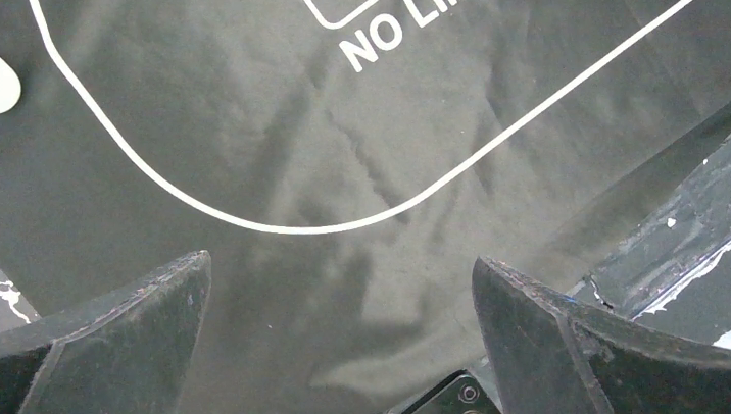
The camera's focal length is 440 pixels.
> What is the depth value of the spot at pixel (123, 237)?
Roughly 27.8 cm.
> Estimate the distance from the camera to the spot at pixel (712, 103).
It's about 33.3 cm away.
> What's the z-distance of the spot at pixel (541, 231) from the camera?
Roughly 31.9 cm.
